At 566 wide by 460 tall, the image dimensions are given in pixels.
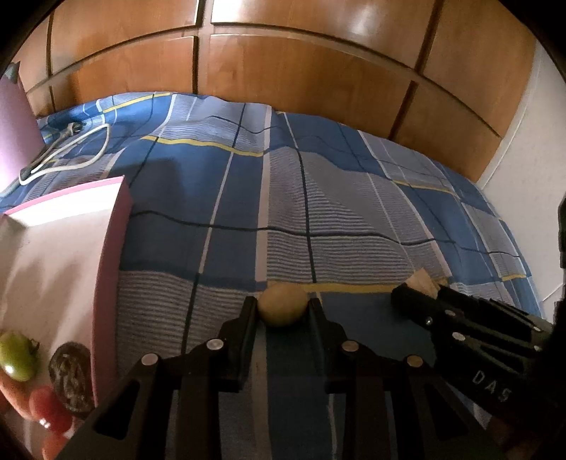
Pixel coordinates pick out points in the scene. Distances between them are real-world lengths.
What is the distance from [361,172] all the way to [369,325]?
188 millimetres

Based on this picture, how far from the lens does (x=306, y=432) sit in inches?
3.21

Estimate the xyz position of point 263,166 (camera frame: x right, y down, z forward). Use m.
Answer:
(-0.019, -0.083, 0.216)

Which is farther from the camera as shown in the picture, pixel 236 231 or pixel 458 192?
pixel 458 192

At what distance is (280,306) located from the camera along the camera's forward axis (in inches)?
4.24

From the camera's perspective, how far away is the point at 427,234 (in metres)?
0.194

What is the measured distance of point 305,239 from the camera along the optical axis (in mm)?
166

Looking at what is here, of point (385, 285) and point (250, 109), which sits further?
point (250, 109)

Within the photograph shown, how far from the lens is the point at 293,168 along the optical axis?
0.659 feet

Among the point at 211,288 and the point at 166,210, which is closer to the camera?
the point at 211,288

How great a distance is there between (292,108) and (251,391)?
0.399m

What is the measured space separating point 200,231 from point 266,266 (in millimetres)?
57

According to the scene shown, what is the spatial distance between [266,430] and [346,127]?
1.323 ft

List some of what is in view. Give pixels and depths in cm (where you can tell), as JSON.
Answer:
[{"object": "pink tray", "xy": [110, 255], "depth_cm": 10.4}, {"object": "green fruit", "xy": [16, 356]}, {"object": "round tan fruit", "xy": [282, 309], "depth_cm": 10.7}]

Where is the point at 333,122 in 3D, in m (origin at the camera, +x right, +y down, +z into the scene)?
(0.091, -0.213, 0.321)

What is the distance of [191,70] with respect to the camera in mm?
253

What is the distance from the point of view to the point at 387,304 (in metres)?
0.140

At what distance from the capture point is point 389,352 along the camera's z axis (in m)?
0.118
